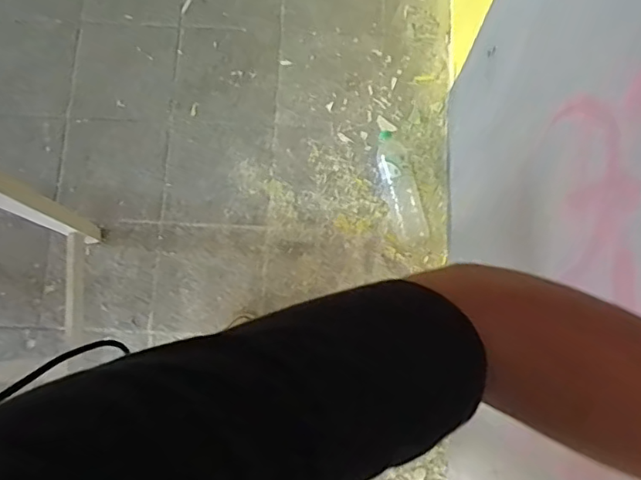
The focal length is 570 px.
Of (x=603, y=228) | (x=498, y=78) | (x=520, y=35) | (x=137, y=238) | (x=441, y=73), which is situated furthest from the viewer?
(x=441, y=73)

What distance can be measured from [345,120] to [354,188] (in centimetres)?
20.4

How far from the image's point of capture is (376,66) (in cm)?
165.9

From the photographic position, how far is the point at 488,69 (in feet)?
4.067

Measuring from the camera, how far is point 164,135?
1.579 m

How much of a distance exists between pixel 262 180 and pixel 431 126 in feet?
1.664

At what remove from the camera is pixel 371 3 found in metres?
1.734

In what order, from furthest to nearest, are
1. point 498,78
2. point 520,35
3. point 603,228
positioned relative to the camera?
1. point 498,78
2. point 520,35
3. point 603,228

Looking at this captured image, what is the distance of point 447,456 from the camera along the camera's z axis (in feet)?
4.594

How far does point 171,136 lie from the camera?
1.587 m

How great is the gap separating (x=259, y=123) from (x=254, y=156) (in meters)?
0.101

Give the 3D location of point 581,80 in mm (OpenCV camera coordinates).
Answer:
(358, -219, 778)

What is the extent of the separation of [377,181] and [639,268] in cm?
101.1

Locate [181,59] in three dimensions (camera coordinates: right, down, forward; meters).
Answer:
(-0.433, -0.561, 1.758)

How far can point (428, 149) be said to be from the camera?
161.2 centimetres

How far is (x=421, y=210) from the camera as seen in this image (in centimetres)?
154.3

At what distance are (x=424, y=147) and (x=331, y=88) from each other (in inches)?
12.48

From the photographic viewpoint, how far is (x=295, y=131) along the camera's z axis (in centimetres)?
162.4

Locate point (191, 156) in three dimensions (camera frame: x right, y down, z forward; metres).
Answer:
(-0.354, -0.229, 1.549)

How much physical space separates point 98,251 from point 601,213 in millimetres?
1206

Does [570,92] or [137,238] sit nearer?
[570,92]

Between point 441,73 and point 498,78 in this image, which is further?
point 441,73

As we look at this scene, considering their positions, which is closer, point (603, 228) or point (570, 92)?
point (603, 228)
